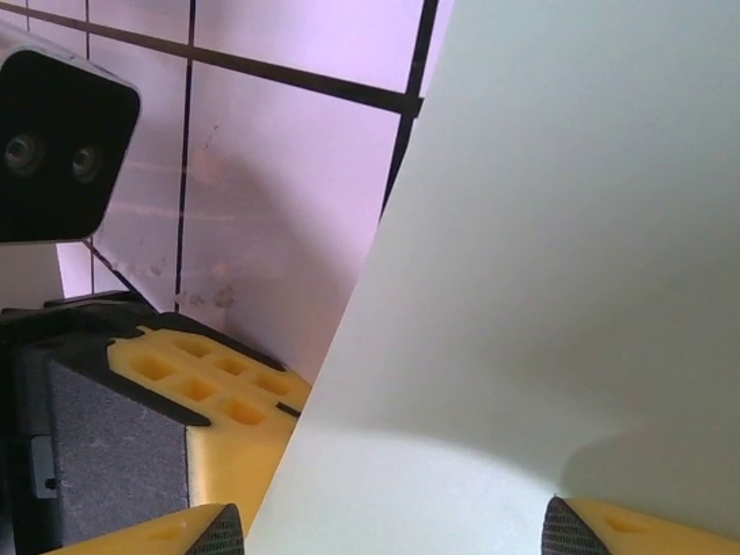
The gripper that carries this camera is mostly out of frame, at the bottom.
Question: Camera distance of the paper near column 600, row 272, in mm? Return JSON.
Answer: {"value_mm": 85}

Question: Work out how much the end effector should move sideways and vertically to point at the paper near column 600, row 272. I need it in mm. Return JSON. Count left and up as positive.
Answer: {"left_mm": -33, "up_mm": 43}

